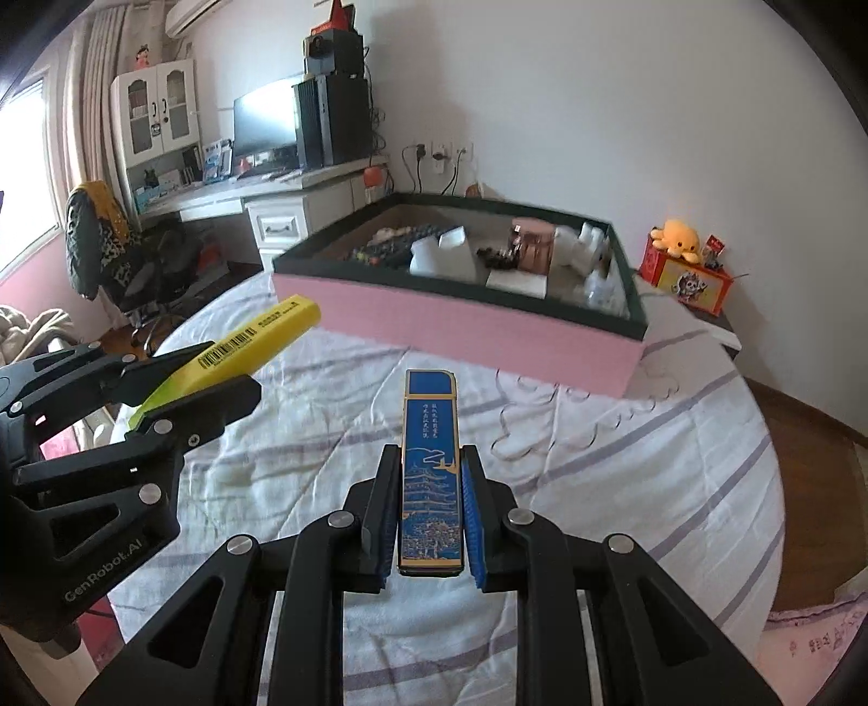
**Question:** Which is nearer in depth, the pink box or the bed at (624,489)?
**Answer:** The bed.

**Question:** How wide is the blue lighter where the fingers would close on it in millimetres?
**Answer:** 18 millimetres.

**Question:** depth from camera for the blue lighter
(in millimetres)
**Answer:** 104 millimetres.

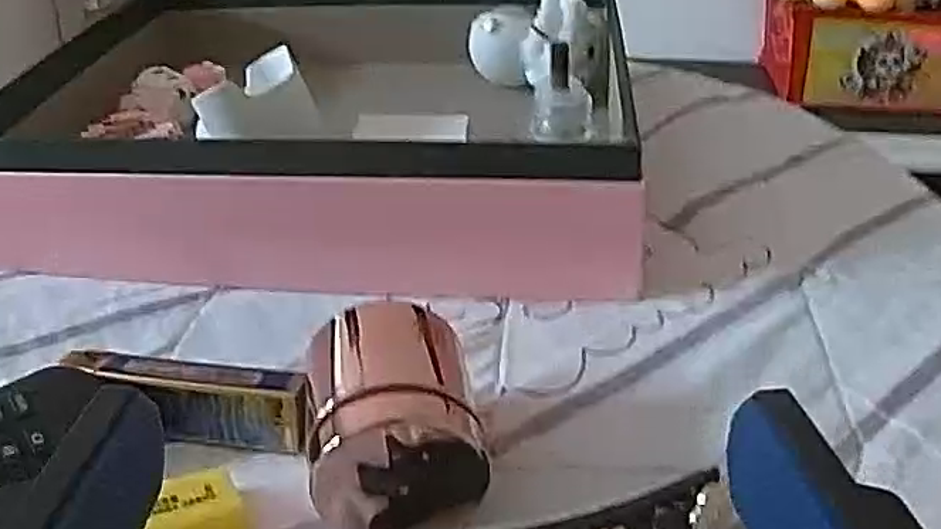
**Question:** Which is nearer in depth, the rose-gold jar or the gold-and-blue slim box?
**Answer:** The rose-gold jar.

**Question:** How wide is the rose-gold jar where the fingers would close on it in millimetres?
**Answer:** 42 millimetres.

